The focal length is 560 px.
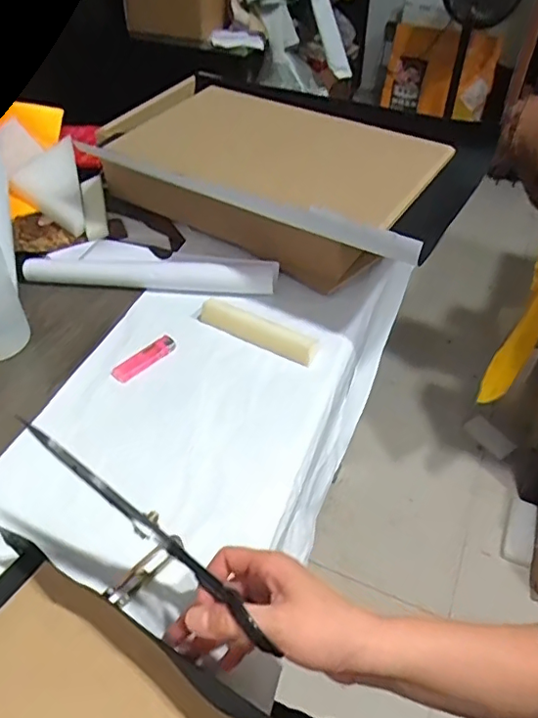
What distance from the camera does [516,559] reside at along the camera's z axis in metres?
1.210

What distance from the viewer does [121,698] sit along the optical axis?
0.376m

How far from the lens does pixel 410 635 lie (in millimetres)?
373

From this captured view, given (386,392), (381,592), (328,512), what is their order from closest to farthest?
(381,592) → (328,512) → (386,392)

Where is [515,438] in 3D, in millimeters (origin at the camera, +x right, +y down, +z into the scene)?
(631, 204, 1435)

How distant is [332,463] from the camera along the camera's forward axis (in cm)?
61.0

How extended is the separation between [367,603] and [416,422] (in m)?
0.491

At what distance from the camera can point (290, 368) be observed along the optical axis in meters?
0.635

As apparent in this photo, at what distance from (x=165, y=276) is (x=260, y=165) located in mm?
254

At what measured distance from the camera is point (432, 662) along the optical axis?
14.39 inches

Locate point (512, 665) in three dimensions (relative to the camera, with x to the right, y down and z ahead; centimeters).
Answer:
(15.9, 20.1, 36.8)

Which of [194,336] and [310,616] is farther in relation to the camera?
[194,336]

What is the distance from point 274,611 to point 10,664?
0.200 m

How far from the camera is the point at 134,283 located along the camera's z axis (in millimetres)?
729

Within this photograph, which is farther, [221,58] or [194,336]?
[221,58]

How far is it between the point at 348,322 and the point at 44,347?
37.0 centimetres

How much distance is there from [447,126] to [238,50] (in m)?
0.743

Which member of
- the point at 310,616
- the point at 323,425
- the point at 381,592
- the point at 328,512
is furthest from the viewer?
the point at 328,512

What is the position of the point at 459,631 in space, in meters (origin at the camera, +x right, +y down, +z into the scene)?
(0.130, 0.186, 0.383)

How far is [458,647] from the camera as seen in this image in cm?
37.3

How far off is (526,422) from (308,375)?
101.8 centimetres

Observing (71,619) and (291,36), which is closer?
(71,619)

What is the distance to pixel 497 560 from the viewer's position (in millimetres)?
1217
